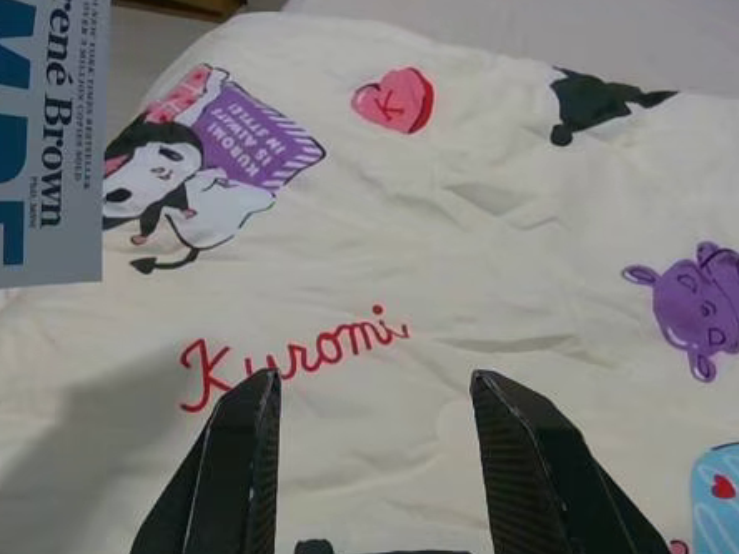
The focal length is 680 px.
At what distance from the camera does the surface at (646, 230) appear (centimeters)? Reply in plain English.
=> From the viewpoint of this photo, the surface at (646, 230) is 50.8cm away.
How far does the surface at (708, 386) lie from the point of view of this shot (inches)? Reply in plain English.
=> Looking through the camera, the surface at (708, 386) is about 16.4in away.
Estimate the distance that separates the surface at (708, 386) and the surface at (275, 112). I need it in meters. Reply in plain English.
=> A straight line from the surface at (708, 386) to the surface at (275, 112) would be 0.364m long.
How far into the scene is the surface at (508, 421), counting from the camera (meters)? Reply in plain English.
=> From where the picture was taken, the surface at (508, 421) is about 0.097m away.
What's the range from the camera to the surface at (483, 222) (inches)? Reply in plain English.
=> The range from the camera to the surface at (483, 222) is 19.5in.
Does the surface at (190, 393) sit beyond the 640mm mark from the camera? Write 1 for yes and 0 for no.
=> 0
